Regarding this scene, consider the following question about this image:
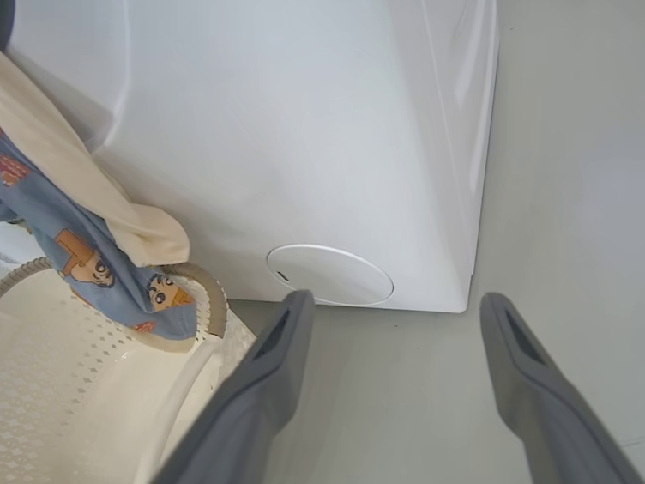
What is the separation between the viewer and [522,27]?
550 mm

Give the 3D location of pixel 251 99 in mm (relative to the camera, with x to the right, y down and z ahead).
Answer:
(-33, -68, 207)

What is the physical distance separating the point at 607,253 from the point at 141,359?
0.501 metres

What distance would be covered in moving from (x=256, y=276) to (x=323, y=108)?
23.7cm

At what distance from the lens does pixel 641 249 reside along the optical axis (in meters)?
0.335

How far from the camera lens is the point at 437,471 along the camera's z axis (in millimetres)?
319

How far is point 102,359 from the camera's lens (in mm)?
509

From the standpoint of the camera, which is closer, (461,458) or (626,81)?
(461,458)

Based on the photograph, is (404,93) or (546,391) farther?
(404,93)

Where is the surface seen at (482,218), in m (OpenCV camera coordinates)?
(0.167, -0.025, 0.418)

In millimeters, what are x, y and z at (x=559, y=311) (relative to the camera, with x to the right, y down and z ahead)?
(205, 60, 339)

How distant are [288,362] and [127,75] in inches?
7.40

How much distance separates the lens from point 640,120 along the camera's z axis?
1.312 ft

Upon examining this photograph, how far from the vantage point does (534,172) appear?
0.422 metres

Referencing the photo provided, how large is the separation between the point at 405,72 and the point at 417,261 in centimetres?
16.3

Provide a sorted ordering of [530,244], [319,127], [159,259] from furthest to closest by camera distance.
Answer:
[530,244] > [159,259] > [319,127]

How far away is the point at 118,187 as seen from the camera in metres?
0.311

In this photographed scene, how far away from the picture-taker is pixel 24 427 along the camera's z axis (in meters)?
0.452

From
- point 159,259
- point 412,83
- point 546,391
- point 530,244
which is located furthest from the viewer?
point 530,244

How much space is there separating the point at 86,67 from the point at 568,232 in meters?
0.392

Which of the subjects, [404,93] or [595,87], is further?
[595,87]

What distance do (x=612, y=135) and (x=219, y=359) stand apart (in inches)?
17.11

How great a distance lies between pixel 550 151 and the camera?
1.399 ft
